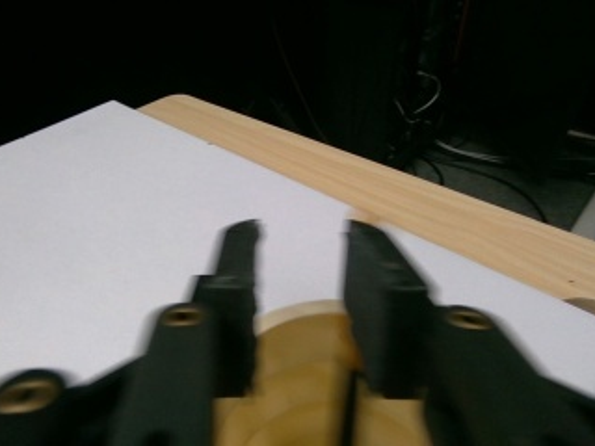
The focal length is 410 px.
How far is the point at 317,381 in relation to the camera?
0.151 metres

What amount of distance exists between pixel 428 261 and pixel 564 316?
0.256ft

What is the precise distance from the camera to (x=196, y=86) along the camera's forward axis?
109.9 cm

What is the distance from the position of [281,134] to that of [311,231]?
19.7 cm

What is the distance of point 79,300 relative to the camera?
0.854ft

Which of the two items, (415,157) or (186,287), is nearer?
(186,287)

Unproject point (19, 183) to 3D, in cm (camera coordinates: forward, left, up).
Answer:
(37.6, 27.5, 4.0)

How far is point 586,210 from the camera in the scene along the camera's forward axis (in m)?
1.273

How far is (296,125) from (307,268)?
1227mm

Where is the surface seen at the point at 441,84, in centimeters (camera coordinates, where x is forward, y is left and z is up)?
(143.9, -49.3, 47.8)

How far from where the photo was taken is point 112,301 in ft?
0.845

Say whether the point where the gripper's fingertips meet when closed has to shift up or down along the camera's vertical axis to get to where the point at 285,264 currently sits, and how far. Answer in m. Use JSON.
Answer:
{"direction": "down", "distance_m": 0.022}

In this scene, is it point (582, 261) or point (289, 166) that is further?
point (289, 166)

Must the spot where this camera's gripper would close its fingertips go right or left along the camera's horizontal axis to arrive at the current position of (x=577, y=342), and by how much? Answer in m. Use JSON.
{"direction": "right", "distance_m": 0.150}

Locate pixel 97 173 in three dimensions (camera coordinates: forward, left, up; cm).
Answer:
(38.0, 19.6, 4.8)

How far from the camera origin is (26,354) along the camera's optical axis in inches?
9.02

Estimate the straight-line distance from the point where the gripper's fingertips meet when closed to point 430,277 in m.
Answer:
0.176

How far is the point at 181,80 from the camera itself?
1.047 meters

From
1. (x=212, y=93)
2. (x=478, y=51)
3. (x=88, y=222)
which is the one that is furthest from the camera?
(x=478, y=51)

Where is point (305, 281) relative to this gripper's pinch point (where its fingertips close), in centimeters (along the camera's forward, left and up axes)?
(15.2, -0.6, -3.2)

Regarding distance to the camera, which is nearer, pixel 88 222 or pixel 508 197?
pixel 88 222

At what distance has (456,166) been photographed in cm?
154.1

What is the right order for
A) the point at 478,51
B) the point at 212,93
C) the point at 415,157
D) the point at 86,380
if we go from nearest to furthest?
1. the point at 86,380
2. the point at 212,93
3. the point at 478,51
4. the point at 415,157

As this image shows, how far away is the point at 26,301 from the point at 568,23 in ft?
4.267

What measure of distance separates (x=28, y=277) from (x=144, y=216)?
95mm

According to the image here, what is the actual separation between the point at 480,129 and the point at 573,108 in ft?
1.146

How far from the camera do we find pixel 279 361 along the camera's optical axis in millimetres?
138
